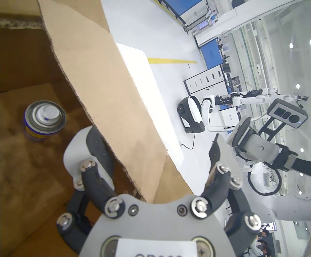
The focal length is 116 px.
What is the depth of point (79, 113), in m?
0.254
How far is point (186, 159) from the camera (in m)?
2.128
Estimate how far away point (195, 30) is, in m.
4.298
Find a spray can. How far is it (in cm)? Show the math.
Position in the image: (44, 119)
Opposite edges: (41, 100), (47, 135)
Span in pixels = sqrt((47 - 41)**2 + (135 - 100)**2) = 36 px
Actual span ~ 4.5 cm
Depth = focal length * actual span / span in pixels = 116 * 4.5 / 36 = 14.5 cm
